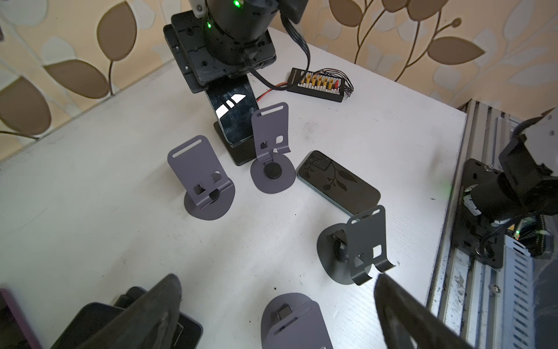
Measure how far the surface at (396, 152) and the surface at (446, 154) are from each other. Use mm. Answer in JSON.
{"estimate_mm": 110}
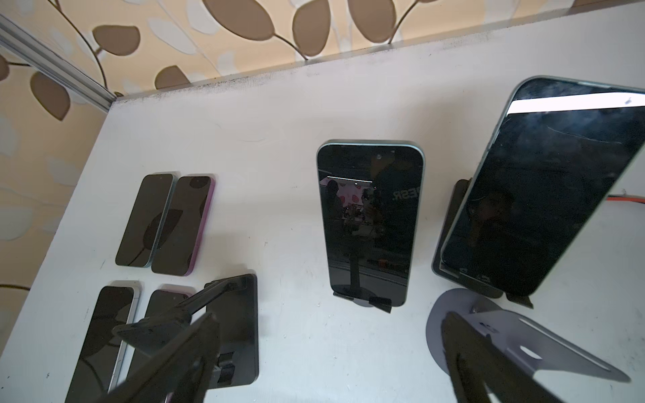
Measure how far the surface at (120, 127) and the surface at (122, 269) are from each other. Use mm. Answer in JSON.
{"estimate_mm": 313}
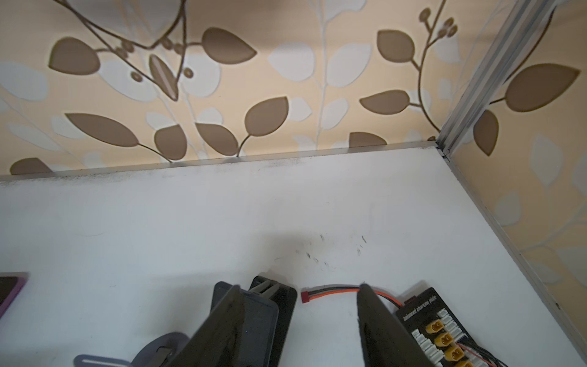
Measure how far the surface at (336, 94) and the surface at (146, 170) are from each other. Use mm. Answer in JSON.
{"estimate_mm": 463}
